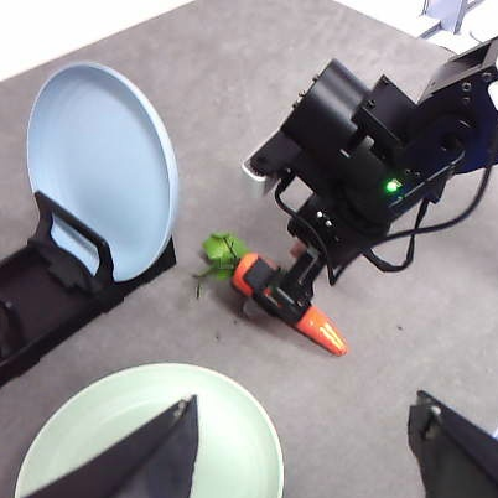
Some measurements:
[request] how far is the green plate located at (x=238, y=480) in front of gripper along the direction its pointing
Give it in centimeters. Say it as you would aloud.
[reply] Twenty-six centimetres.
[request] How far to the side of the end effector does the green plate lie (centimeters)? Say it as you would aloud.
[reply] Five centimetres to the left.
